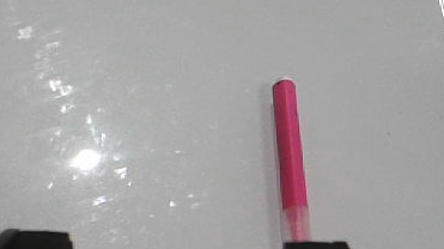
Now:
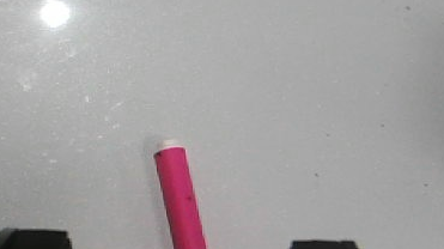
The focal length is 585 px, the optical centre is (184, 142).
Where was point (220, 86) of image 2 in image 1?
[326, 65]
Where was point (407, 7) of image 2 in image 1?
out of view
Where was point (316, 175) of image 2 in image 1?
[389, 135]
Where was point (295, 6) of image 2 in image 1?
[385, 33]
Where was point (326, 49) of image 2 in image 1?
[405, 63]
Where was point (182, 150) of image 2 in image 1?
[293, 85]
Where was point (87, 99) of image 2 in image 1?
[230, 48]
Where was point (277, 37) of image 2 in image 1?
[370, 47]
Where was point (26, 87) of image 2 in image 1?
[189, 30]
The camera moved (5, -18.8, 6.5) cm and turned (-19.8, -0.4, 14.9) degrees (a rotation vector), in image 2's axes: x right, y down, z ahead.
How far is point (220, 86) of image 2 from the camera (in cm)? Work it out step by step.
Match in image 1: (326, 65)
Lens distortion: small
With the camera's turn undone = (326, 65) rotated by (19.8, 0.4, -14.9) degrees = (292, -199)
Parallax in y = -199 - 86 = -285 px
Pixels from centre = -199 - 142 = -341 px
Depth = (focal length × move down - pixels from centre × move ahead) / parallax = (585 × (-18.8) - (-341) × 6.5) / (-285) = (-10998 - (-2216.5)) / (-285) = -8781.5 / (-285) = 30.8 cm
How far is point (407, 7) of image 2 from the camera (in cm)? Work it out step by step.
Match in image 1: out of view, so can't triangulate
Estimated depth ≈ 31.9 cm
